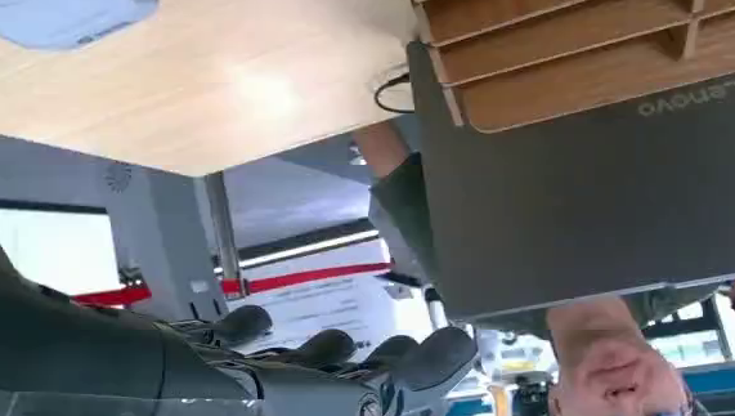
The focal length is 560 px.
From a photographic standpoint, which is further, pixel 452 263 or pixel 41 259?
pixel 41 259

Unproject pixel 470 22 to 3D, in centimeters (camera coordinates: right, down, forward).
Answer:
(4.0, -7.4, 22.3)

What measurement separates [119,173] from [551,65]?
1468 millimetres

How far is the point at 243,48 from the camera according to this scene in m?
0.428

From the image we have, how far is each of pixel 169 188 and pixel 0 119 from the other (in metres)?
1.090

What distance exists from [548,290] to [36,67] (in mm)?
376

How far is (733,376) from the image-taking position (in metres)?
4.858

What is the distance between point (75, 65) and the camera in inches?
15.38

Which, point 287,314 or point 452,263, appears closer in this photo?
point 452,263

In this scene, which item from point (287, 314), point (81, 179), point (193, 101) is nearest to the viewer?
point (193, 101)

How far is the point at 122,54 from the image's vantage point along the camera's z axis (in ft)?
1.290

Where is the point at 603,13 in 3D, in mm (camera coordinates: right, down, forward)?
(96, -80, 233)

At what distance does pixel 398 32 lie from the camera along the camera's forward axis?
46.3 cm

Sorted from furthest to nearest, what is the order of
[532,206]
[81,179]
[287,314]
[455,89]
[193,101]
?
[287,314] → [81,179] → [193,101] → [532,206] → [455,89]

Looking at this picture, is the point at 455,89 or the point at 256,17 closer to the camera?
the point at 455,89

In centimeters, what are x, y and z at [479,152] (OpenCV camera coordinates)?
(7.6, -3.8, 38.8)

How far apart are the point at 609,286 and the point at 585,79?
0.134 meters

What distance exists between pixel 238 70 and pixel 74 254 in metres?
3.505

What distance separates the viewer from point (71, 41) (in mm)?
311

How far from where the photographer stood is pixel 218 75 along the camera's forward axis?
46.5 centimetres

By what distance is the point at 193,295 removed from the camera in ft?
4.804

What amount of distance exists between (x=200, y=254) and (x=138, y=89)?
1.139 metres

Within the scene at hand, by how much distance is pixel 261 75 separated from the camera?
0.486 meters
